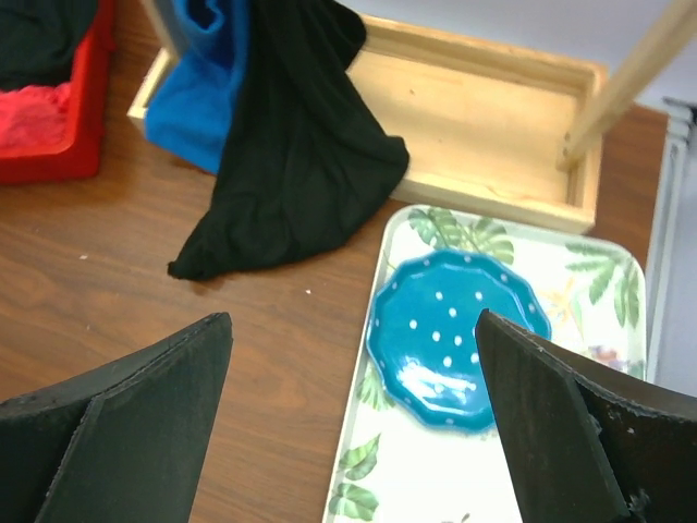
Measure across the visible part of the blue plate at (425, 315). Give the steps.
Actual size ≈ 18.9 cm
Edge pixels: (404, 405), (498, 262)
Size in pixels = sqrt((498 - 404)^2 + (405 - 262)^2) = 171 px
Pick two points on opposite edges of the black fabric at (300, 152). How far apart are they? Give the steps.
Actual size ≈ 19.0 cm
Edge pixels: (231, 131), (397, 183)
Size in pixels = sqrt((397 - 231)^2 + (183 - 131)^2) = 174 px
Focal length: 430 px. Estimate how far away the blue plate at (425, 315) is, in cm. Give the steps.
Depth = focal length * actual size / size in pixels = 430 * 18.9 / 171 = 47.5 cm
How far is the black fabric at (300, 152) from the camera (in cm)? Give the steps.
Depth = focal length * actual size / size in pixels = 430 * 19.0 / 174 = 47.0 cm
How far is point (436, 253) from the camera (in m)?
0.483
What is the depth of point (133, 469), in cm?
8.4
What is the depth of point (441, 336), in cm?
46.7
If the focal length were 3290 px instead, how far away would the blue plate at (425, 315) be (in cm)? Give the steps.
Depth = focal length * actual size / size in pixels = 3290 * 18.9 / 171 = 363.6 cm
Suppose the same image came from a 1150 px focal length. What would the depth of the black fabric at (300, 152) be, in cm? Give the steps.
Depth = focal length * actual size / size in pixels = 1150 * 19.0 / 174 = 125.6 cm
